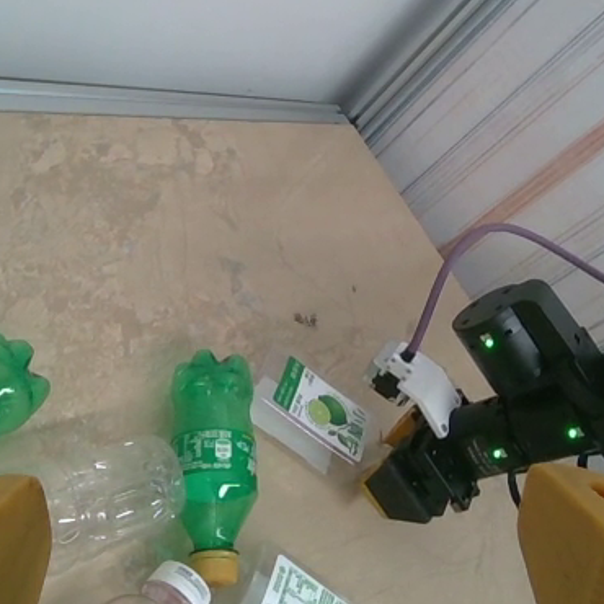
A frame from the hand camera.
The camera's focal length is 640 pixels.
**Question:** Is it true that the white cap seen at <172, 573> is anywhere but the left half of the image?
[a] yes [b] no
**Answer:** [b]

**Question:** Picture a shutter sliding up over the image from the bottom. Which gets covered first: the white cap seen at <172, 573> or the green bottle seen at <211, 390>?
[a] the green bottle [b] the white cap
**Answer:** [b]

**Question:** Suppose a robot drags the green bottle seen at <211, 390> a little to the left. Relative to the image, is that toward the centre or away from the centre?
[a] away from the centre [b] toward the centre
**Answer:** [a]

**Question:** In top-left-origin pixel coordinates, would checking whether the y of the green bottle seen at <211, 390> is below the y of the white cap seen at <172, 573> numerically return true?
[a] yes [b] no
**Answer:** [a]

